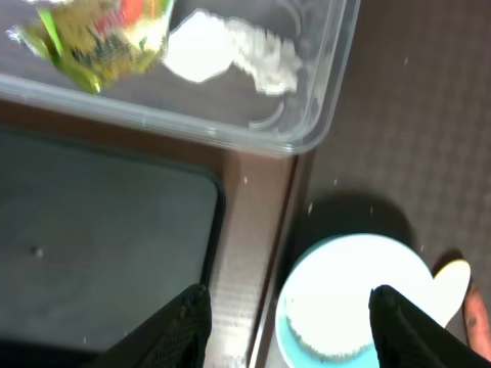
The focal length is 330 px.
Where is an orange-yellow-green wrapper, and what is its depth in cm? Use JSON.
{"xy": [97, 37], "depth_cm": 19.6}
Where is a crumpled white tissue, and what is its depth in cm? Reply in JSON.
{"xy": [227, 51], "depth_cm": 23.0}
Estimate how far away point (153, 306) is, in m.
0.266
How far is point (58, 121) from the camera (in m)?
0.247
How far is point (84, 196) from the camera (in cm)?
25.3
